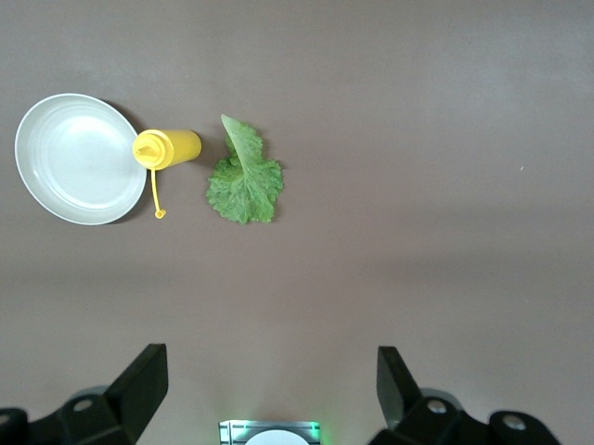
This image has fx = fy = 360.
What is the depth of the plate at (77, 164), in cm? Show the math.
Physical size ≈ 19.8 cm
Edges: (63, 95), (96, 224)
Size in pixels = √((96 - 63)² + (224 - 95)²) = 133 px
Distance from the camera = focal length · physical size / size in pixels = 360 · 19.8 / 133 = 53.6 cm
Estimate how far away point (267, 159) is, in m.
0.563
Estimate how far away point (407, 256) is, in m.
0.602
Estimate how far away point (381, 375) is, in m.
0.141
